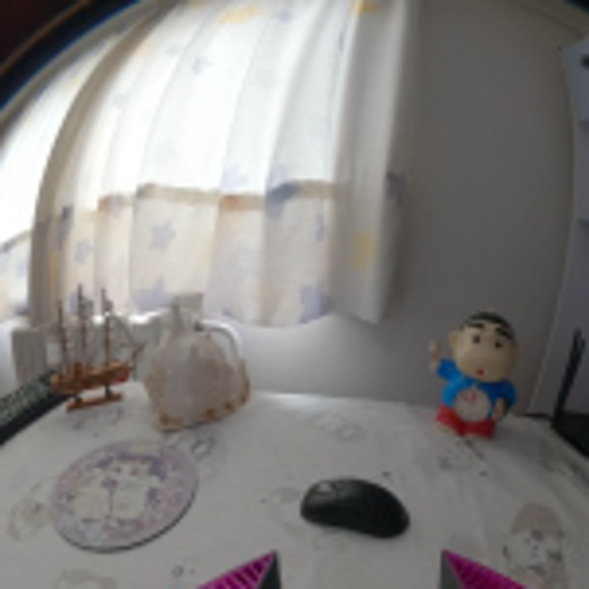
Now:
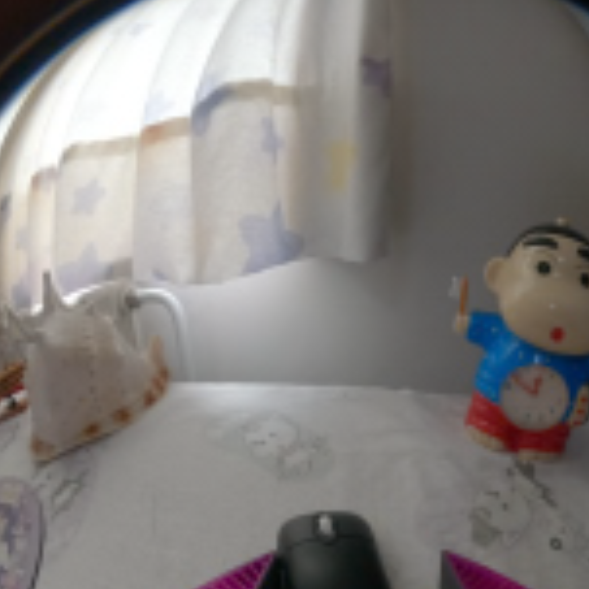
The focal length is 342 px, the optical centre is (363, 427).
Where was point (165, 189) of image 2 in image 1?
[240, 250]
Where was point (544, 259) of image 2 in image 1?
[477, 334]
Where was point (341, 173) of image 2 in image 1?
[364, 260]
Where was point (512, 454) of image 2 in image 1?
[461, 436]
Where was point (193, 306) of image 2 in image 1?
[245, 338]
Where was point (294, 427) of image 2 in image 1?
[342, 419]
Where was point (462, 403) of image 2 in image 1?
[433, 411]
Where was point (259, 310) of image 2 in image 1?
[296, 347]
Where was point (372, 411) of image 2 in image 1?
[383, 413]
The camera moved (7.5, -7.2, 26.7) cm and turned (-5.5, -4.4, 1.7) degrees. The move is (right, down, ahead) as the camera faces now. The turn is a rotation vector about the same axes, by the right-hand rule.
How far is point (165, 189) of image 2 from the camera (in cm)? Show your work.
Match in image 1: (240, 250)
Lens distortion: too large to triangulate
Depth by eye: about 36.3 cm
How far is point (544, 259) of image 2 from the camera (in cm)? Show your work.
Match in image 1: (477, 334)
Lens distortion: too large to triangulate
Depth by eye: about 21.4 cm
